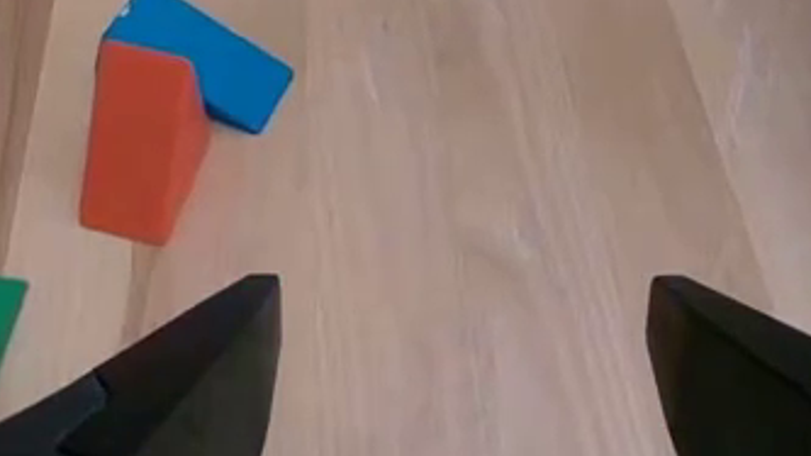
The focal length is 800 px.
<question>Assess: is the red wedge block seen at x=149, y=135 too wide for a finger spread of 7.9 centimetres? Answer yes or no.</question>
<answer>No</answer>
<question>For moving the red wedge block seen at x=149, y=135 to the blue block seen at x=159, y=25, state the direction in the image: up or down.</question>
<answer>up</answer>
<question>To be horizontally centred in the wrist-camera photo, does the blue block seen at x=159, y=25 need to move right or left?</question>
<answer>right</answer>
